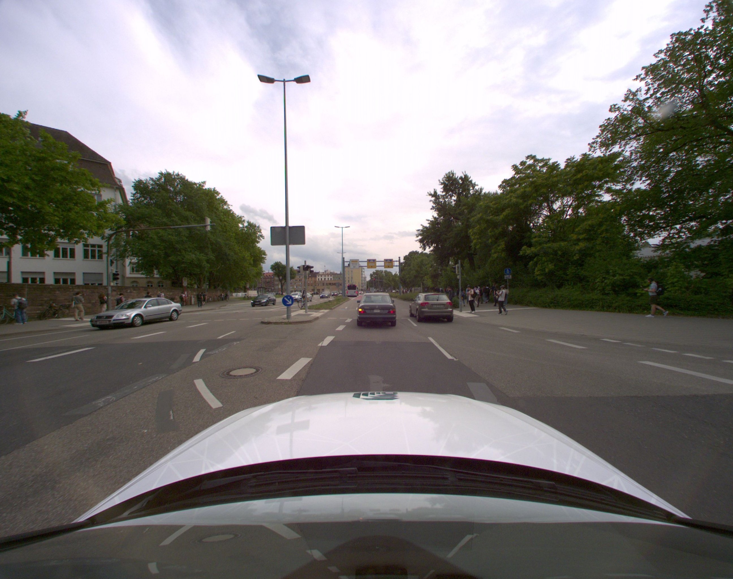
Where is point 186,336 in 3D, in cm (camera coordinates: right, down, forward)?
(-641, 164, 950)

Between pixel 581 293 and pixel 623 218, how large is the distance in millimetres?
9038

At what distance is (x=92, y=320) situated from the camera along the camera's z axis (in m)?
17.4

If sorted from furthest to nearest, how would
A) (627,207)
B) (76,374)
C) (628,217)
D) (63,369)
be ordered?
(628,217) → (627,207) → (63,369) → (76,374)

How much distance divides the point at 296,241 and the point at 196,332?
611cm

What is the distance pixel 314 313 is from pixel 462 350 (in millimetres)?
11754

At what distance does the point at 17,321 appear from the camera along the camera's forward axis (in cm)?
1591

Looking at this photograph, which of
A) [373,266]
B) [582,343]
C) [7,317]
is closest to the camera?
[582,343]

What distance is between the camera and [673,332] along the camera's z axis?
30.3 feet

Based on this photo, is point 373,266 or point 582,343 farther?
point 373,266

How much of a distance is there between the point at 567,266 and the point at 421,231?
2591cm

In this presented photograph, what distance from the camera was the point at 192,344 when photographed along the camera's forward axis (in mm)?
7880

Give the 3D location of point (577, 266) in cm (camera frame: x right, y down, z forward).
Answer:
(1369, -139, 1820)

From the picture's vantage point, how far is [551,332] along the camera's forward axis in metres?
10.0

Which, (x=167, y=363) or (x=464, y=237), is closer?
(x=167, y=363)

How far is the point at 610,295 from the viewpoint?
15242 mm

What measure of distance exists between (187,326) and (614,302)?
21.3m

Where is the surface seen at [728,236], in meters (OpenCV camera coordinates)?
(20.19, -2.89, 15.51)

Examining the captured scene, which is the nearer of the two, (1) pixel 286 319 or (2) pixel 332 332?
(2) pixel 332 332

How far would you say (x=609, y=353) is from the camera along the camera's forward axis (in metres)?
6.50

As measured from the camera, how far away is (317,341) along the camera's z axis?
8087 mm

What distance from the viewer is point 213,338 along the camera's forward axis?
8677 millimetres

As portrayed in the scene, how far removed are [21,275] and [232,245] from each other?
69.2 feet
